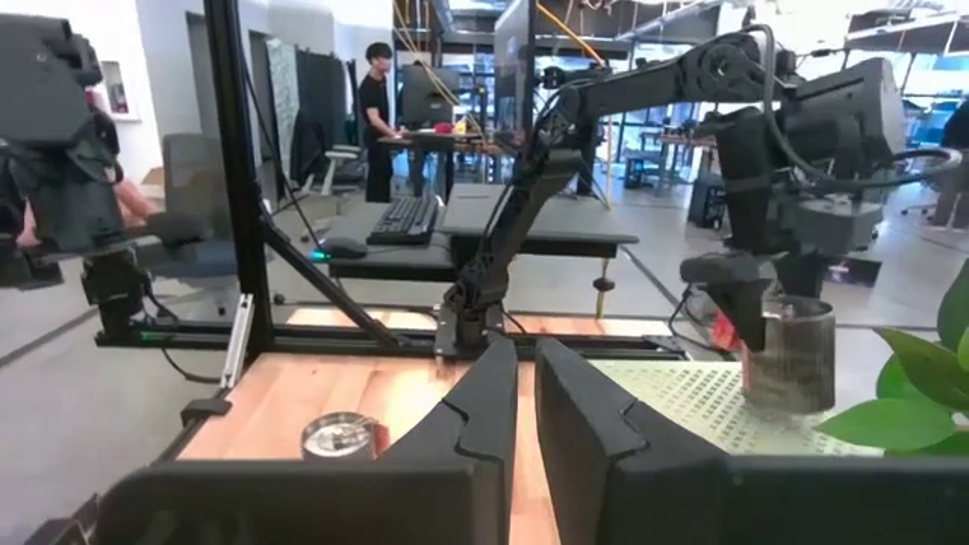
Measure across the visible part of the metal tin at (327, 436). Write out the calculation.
Physical size ≈ 7.6 cm
Edge pixels: (302, 436), (373, 436)
Apparent size = 373 − 302 = 71 px
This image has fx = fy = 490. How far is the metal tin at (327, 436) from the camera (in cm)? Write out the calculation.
Distance = focal length × physical size / apparent size = 490 × 7.6 / 71 = 52.5 cm
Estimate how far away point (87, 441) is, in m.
1.70
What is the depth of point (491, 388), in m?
0.08
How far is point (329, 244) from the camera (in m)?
1.11
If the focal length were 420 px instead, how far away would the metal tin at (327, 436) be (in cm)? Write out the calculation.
Distance = focal length × physical size / apparent size = 420 × 7.6 / 71 = 45.0 cm
